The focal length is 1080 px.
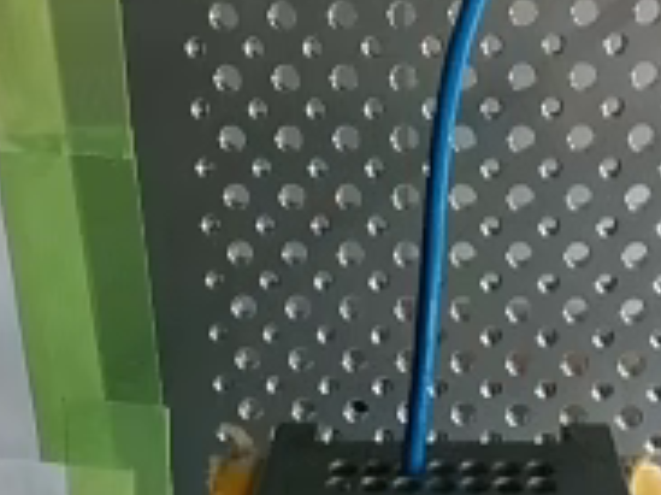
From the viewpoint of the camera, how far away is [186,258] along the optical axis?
0.398m

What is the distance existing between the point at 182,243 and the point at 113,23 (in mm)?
77

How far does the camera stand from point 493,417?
0.392 m

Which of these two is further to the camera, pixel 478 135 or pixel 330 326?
pixel 330 326

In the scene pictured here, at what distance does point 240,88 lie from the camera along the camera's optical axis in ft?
1.249

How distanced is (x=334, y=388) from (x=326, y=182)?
77mm

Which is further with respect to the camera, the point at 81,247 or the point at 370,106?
the point at 81,247

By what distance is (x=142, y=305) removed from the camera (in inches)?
15.93

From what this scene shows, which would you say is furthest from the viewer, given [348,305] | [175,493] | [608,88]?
[175,493]

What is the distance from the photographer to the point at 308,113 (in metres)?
0.379

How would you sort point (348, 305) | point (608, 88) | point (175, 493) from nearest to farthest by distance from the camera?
1. point (608, 88)
2. point (348, 305)
3. point (175, 493)

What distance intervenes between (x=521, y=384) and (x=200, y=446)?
0.124 meters

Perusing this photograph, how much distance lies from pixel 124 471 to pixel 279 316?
9.0 cm

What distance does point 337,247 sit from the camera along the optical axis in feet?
1.271

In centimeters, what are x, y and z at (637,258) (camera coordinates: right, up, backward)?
(10.6, -0.3, -37.0)

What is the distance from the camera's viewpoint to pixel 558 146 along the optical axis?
0.367 metres

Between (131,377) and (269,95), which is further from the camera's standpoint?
(131,377)

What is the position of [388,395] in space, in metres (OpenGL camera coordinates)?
(0.021, -0.054, -0.397)

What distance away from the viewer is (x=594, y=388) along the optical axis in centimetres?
38.3

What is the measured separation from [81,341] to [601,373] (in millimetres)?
192

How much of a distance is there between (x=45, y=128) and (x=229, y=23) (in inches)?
2.99

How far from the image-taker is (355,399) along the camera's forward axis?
0.400 meters

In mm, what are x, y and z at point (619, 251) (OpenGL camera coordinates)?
(100, -1, -371)
